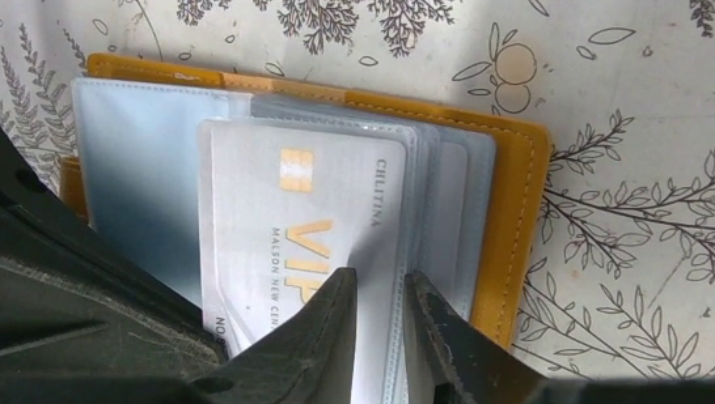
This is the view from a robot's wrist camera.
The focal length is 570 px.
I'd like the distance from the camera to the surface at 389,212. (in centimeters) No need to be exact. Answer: The camera is 15 centimeters from the surface at 389,212.
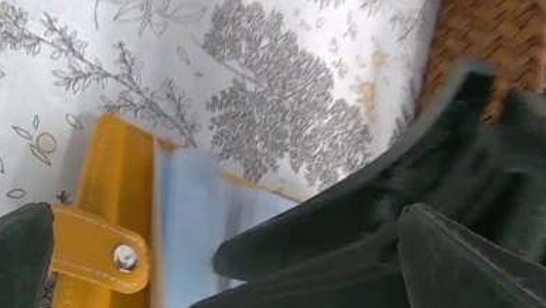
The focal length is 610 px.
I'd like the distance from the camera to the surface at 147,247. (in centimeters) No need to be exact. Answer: The camera is 22 centimeters from the surface at 147,247.
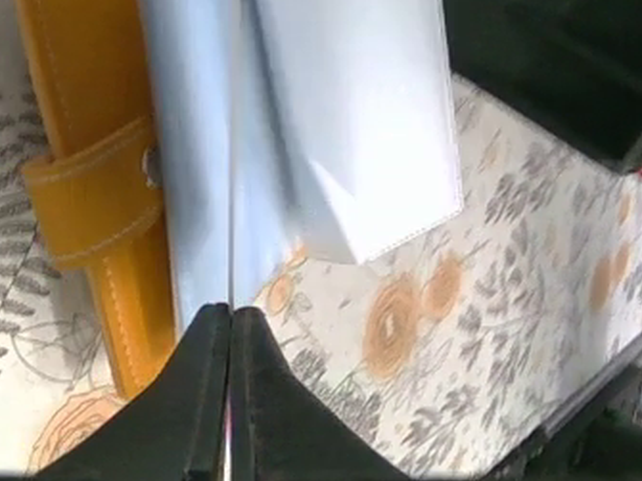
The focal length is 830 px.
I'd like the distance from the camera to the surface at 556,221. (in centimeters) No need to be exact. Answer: The camera is 45 centimeters from the surface at 556,221.
